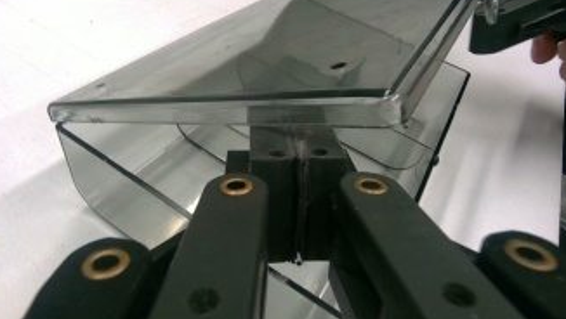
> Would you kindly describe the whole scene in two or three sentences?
A black gripper with brass-coloured rings at its joints reaches toward a clear, grey-tinted plastic container with a sloping top panel. The container rests on a plain white surface. At the upper right, part of a person's hand is visible beside a dark object.
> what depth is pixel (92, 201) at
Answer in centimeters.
Roughly 15.2 cm.
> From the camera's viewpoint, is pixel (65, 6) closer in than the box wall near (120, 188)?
no
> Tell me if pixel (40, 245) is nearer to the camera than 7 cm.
no
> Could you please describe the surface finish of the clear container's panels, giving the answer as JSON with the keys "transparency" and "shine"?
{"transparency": "see-through with a greyish tint", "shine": "glossy, with visible reflections"}
